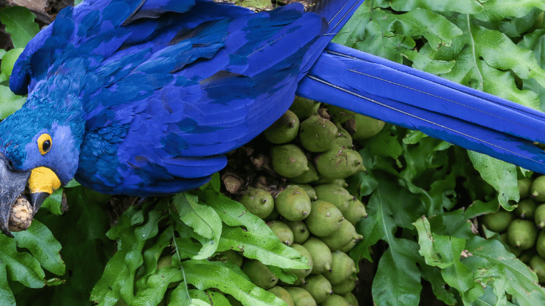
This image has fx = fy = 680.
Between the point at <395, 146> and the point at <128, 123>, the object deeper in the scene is the point at <395, 146>.
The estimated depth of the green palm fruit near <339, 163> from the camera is 835 mm.
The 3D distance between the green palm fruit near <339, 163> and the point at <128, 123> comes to 260 mm.
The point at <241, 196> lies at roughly 827 mm from the camera.
